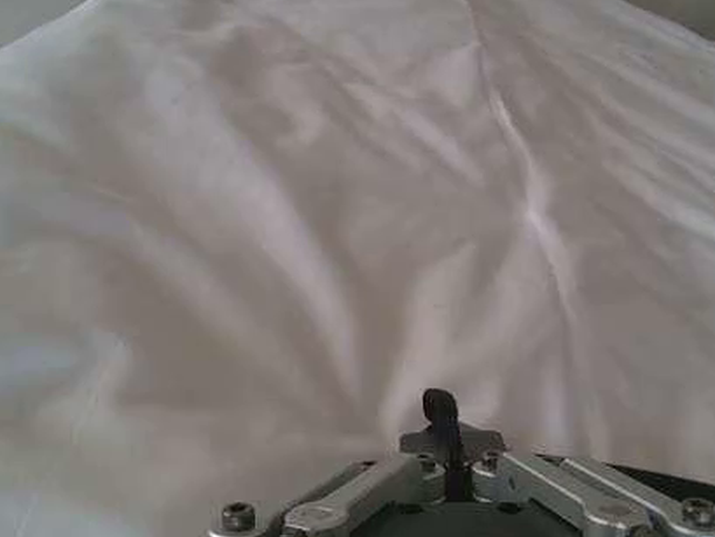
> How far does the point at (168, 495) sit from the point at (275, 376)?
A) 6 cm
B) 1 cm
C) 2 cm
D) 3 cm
A)
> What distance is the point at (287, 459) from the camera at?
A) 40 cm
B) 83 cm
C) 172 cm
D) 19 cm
D)
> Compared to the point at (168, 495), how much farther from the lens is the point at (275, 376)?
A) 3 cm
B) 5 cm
B)
